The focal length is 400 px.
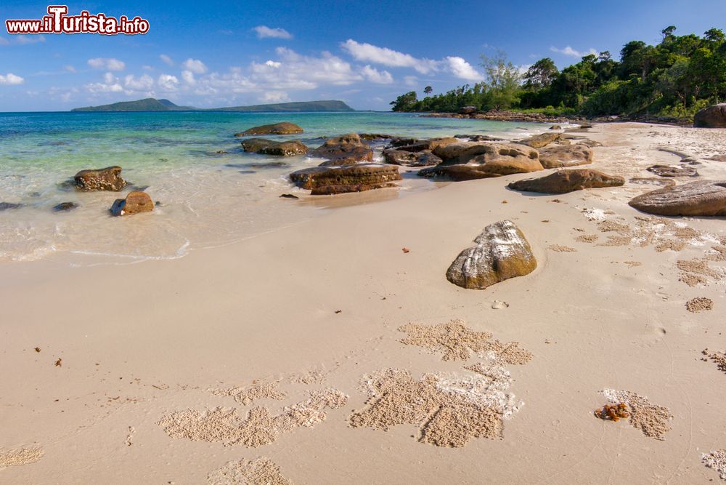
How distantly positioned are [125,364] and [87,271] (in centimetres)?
242

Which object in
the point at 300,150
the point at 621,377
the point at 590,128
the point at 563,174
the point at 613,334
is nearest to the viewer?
the point at 621,377

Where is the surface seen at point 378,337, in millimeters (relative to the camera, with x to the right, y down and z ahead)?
(125, 759, 3217)

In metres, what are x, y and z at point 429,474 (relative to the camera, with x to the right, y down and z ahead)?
(0.33, 1.15, 1.99)

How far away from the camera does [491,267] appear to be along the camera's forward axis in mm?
4117

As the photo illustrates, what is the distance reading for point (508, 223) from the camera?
4.95m

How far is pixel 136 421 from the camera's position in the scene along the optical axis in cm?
238

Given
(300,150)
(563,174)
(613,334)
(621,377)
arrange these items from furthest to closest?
(300,150) > (563,174) > (613,334) > (621,377)

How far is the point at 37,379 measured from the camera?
2814 mm

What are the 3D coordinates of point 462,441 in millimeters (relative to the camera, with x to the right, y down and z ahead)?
(534, 1069, 2158)

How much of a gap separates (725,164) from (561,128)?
66.5 ft

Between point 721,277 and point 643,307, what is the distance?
1149 mm

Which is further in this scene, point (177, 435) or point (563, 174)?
point (563, 174)

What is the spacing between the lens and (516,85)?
212 ft

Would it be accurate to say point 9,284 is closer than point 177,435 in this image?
No

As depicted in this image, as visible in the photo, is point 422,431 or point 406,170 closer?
point 422,431

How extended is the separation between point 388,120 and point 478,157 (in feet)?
128

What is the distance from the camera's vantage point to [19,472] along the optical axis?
204 cm

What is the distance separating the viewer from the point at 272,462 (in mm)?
2059

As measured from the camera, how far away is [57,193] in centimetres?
880

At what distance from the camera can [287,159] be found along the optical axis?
14703 millimetres

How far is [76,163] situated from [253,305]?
489 inches

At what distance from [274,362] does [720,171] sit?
10308mm
